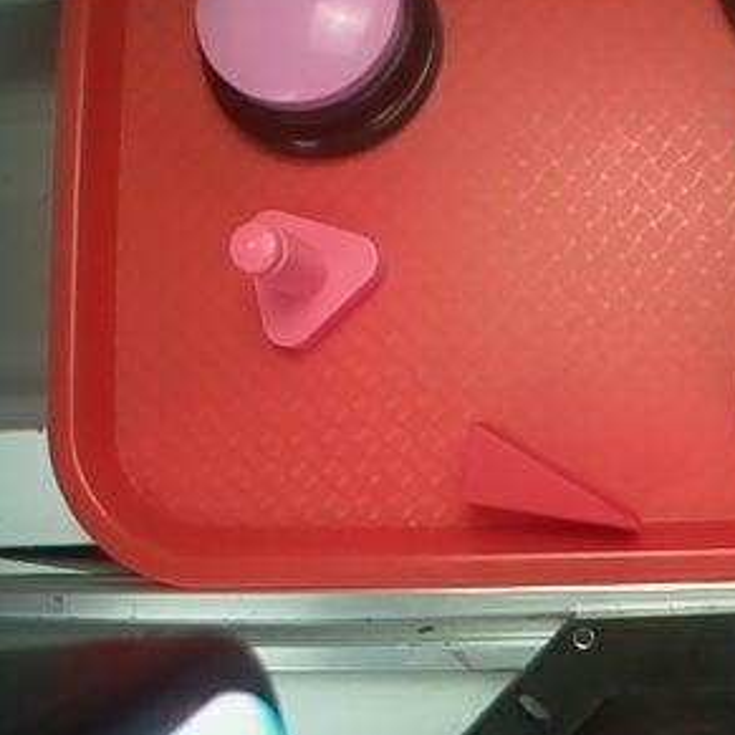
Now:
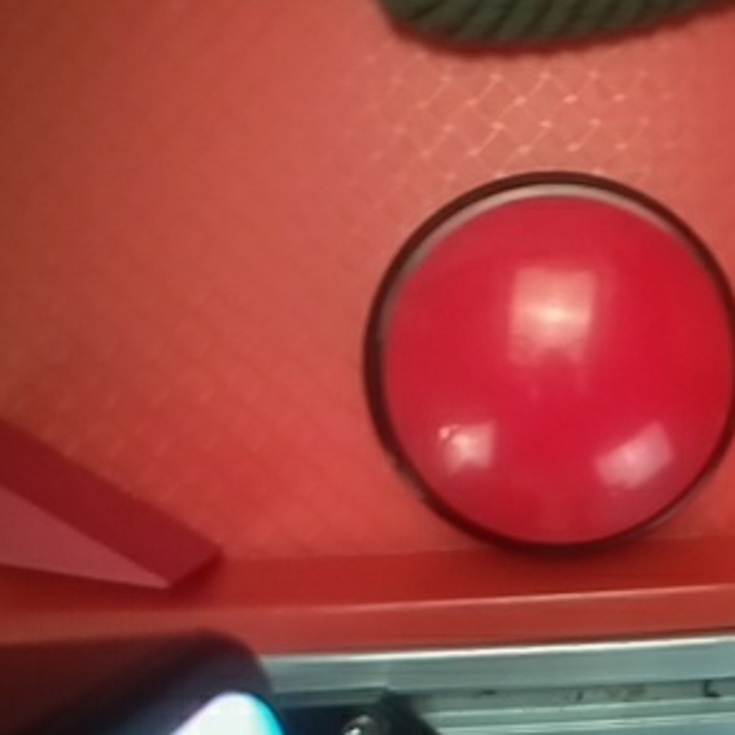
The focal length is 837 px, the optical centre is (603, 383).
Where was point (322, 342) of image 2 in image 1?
[713, 375]
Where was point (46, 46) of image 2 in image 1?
[529, 173]
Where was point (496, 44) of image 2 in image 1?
out of view
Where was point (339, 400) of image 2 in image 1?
[723, 414]
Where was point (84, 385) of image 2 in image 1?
[552, 400]
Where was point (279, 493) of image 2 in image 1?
[680, 476]
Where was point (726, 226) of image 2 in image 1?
out of view
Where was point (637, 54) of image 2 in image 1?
out of view
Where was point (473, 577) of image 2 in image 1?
out of view
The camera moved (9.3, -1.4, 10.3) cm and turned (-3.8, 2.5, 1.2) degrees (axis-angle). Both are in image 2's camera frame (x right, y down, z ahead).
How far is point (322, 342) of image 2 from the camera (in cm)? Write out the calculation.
In image 1: (713, 375)
Lens distortion: small
With the camera's turn undone = (713, 375) rotated by (3.8, -2.5, -1.2) degrees = (676, 318)
Disparity in x = 676 - 322 = 354 px
Pixels from centre = 676 - 603 = 73 px
Depth = (focal length × move right - pixels from centre × move ahead) / disparity = (837 × 9.3 - 73 × 10.3) / 354 = (7784.1 - 751.9) / 354 = 7032.2 / 354 = 19.9 cm
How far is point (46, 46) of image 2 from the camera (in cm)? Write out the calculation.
In image 1: (529, 173)
Lens distortion: too large to triangulate
Depth by eye ≈ 19.1 cm
